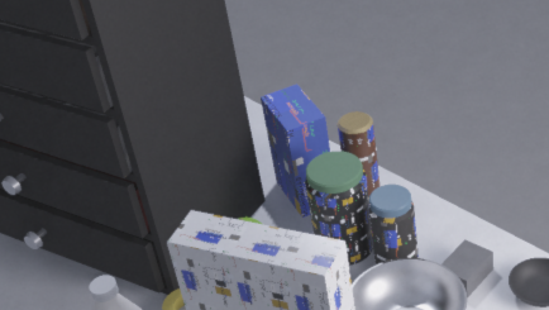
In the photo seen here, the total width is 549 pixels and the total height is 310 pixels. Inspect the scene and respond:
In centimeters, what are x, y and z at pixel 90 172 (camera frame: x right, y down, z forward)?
(-24.2, 2.3, 139.6)

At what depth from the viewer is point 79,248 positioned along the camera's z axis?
152.5 centimetres

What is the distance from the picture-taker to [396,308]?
139.4 centimetres

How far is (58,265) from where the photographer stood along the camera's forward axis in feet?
5.169

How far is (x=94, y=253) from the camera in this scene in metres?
1.509

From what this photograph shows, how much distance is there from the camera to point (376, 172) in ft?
5.137

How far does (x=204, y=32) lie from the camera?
1.382m

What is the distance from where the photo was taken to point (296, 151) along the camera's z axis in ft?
4.921

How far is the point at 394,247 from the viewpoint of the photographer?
1.413 metres

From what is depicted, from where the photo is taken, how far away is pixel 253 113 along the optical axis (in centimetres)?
181.1
